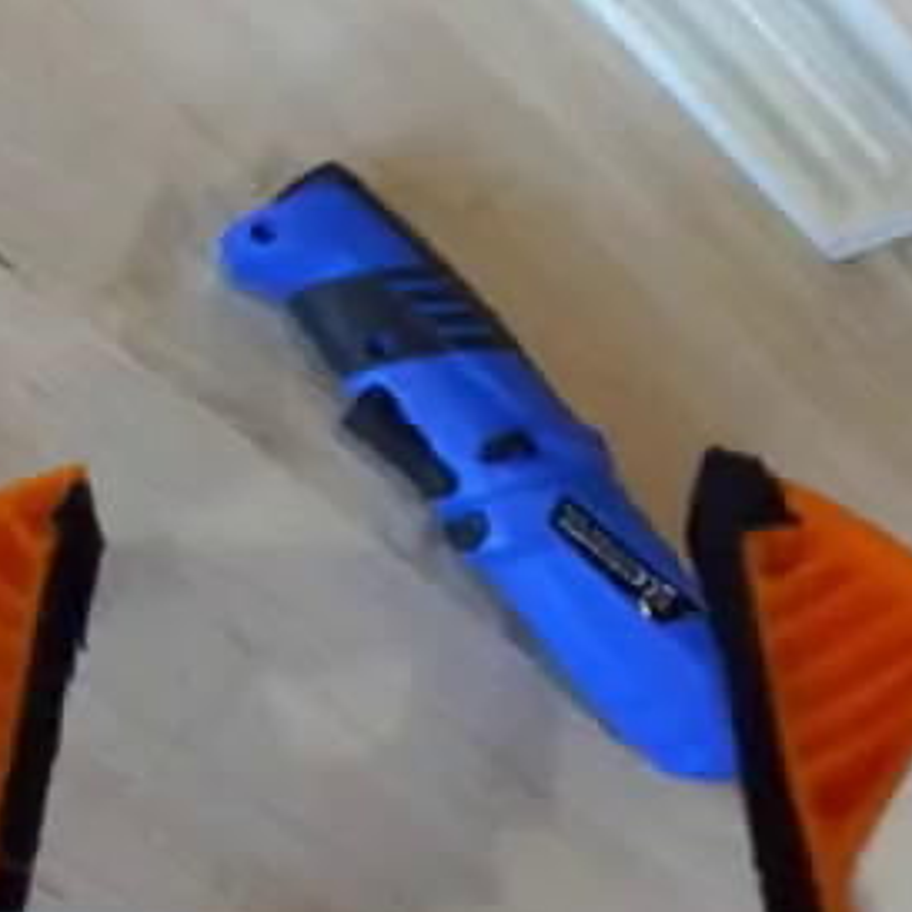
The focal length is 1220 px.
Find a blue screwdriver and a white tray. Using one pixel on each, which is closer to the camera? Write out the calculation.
Blue screwdriver: at (496, 509), depth ≈ 33.3 cm
White tray: at (796, 25), depth ≈ 39.8 cm
Compare the depths: 33.3 < 39.8
Answer: blue screwdriver
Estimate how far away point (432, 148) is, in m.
0.388
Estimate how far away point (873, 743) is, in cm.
12.9
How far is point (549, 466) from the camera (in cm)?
33.4
